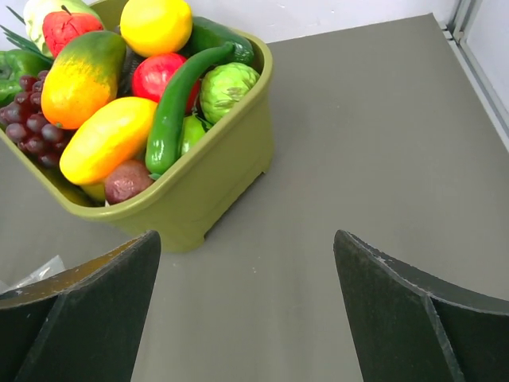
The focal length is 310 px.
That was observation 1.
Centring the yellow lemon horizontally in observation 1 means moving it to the right.
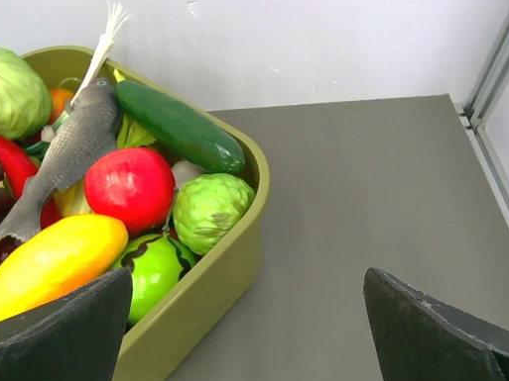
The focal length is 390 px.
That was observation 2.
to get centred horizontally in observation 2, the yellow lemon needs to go right.
